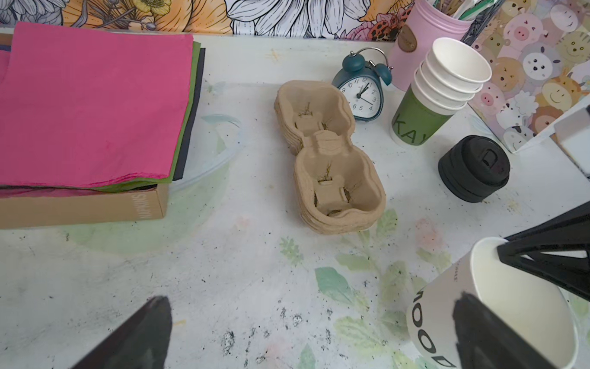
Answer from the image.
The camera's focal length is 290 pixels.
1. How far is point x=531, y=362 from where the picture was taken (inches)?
2.7 in
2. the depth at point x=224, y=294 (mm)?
323 mm
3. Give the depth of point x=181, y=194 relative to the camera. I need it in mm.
364 mm
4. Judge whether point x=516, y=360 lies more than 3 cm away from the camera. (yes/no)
yes
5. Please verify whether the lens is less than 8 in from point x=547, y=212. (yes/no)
no
